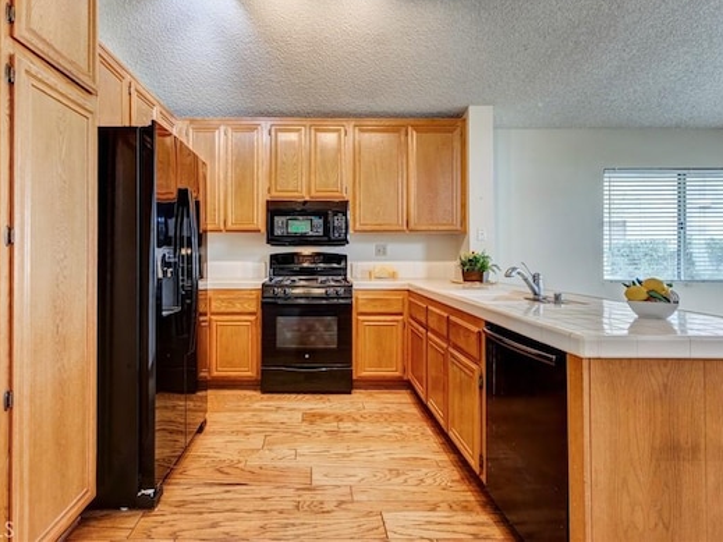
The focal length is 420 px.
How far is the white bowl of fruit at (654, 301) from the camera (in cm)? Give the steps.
Opposite edges: (624, 297), (679, 298)
Actual span ≈ 19.8 cm
Span in pixels = √((679 − 624)² + (298 − 297)²) = 55 px
Distance from the camera = focal length × actual span ÷ span in pixels = 420 × 19.8 ÷ 55 = 151.2 cm
